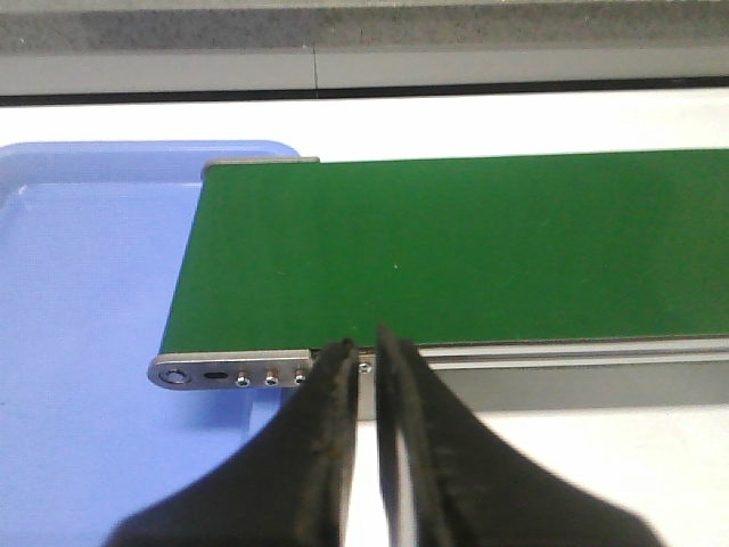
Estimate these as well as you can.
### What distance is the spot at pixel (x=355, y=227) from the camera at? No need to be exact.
335 millimeters

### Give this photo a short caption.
Gripper above a green metal-edged panel

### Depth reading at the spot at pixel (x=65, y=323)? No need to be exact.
370 millimeters

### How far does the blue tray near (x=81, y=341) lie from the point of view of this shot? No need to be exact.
361 millimeters

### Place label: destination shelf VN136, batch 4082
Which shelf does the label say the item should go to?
The label says it should go to shelf VN136.

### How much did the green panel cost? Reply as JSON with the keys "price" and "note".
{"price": null, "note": "The price can't be told from the photo."}

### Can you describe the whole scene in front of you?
A flat green panel with a metal edge along its near side lies across the view, with a blue tray-like surface beneath it on the left. The surface around them is white, and a grey band runs along the back. Dark, blurry gripper fingers reach in from the bottom.

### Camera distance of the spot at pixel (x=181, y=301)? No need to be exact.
300 millimeters

